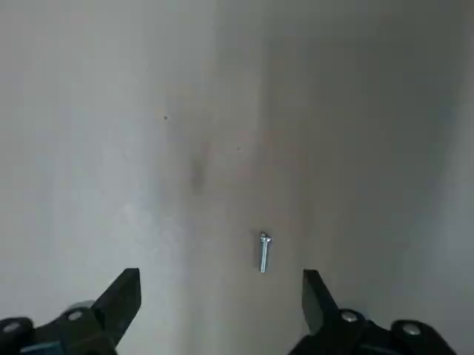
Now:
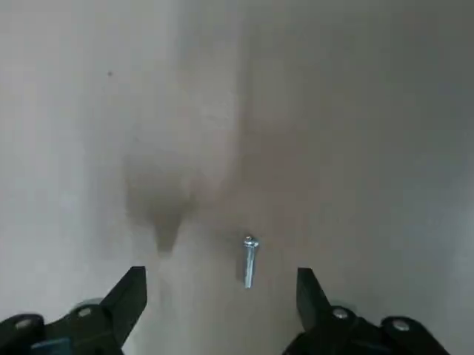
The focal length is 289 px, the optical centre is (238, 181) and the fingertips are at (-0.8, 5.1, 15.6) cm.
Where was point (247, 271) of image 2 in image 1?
[262, 259]
